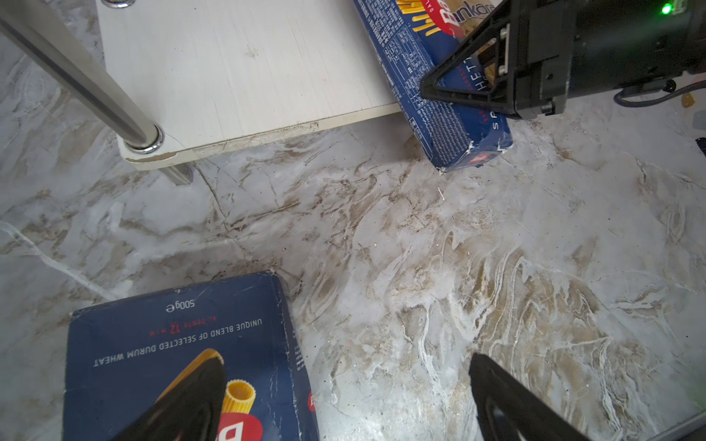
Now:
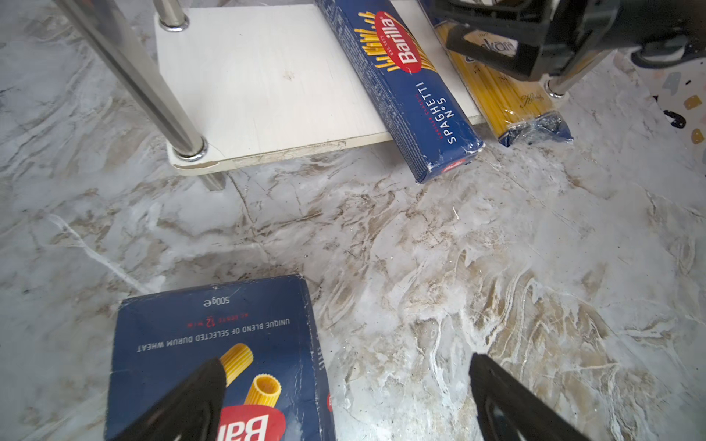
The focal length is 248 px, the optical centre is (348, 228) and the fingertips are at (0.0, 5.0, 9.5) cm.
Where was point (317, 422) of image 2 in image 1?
[296, 426]
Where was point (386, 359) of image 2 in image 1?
[373, 350]
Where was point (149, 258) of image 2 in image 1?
[113, 262]
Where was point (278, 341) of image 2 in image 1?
[251, 344]
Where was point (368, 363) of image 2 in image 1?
[355, 356]
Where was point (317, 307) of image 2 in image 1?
[298, 302]
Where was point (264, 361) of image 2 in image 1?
[236, 365]
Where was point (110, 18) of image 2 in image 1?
out of view
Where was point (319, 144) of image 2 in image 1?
[289, 127]
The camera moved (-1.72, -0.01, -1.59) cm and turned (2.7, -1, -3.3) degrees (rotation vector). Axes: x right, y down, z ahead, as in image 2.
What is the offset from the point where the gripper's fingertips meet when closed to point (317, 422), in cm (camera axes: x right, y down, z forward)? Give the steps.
In image 1: (296, 426)
Lens distortion: small
With the camera's turn undone = (296, 426) rotated by (-2.7, 1, 3.3) degrees = (286, 442)
Parallax in x = 286 - 317 = -31 px
Pixels from centre = 286 - 348 = -62 px
Depth = (focal length · move right - pixels from centre · move ahead) / parallax = (248 · (-1.72) - (-62) · (-1.59)) / (-31) = (-426.56 - 98.58) / (-31) = -525.14 / (-31) = 16.9 cm
Right of the camera ≈ -2.2 cm
Down from the camera ≈ 12.4 cm
Offset = (right, down, depth) - fingertips = (-2.2, 12.4, 16.9) - (0.0, 5.0, 9.5) = (-2.2, 7.4, 7.4) cm
If I closed now, would that point be between the fingertips? no
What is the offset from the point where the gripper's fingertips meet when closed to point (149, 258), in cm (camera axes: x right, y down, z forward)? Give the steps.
In image 1: (113, 262)
Lens distortion: small
With the camera's turn undone = (113, 262) rotated by (-2.7, 1, 3.3) degrees = (118, 260)
Parallax in x = 118 - 149 = -31 px
Pixels from centre = 118 - 348 = -230 px
Depth = (focal length · move right - pixels from centre · move ahead) / parallax = (248 · (-1.72) - (-230) · (-1.59)) / (-31) = (-426.56 - 365.7) / (-31) = -792.26 / (-31) = 25.6 cm
Right of the camera ≈ -20.6 cm
Down from the camera ≈ 2.8 cm
Offset = (right, down, depth) - fingertips = (-20.6, 2.8, 25.6) - (0.0, 5.0, 9.5) = (-20.6, -2.2, 16.1) cm
If I closed now, would that point be between the fingertips? no
